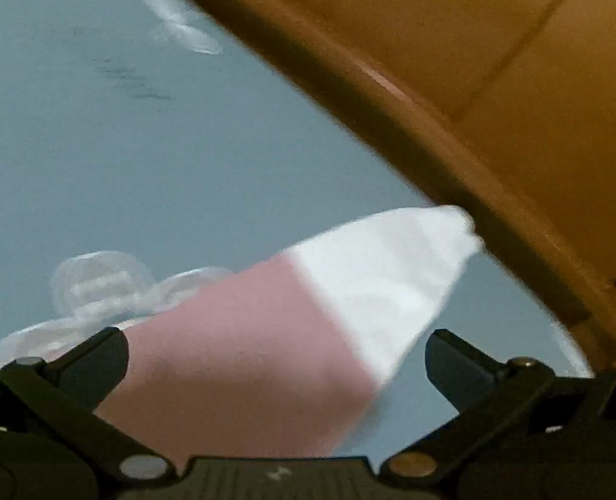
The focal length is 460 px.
Q1. Give the range difference of the point at (499,307) relative to the point at (314,267). In cm, please. Roughly is fine.
A1. 8 centimeters

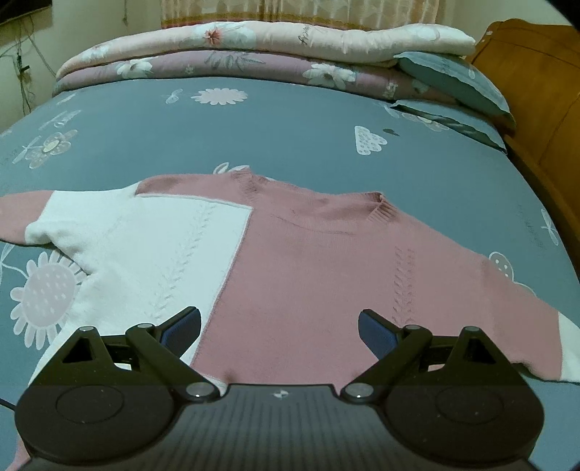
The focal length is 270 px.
Q2. Give the range difference of the point at (304,124) relative to the point at (332,219). In cm, please. Roughly is fine.
A2. 19 centimeters

